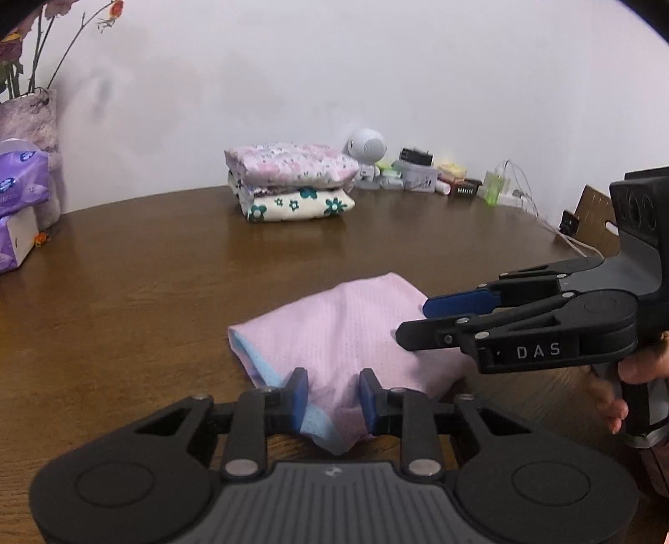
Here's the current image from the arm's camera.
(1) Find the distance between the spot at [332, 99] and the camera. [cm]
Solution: Close to 56.9 centimetres.
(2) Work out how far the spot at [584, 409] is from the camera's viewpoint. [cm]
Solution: I'd estimate 19.6 centimetres.
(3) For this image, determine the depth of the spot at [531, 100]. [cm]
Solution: Estimated at 79.2 centimetres.
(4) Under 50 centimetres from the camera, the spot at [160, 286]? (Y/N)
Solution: Y.
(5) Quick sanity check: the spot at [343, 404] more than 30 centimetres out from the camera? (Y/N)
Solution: N.
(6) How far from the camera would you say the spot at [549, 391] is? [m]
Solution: Its depth is about 0.212 metres.
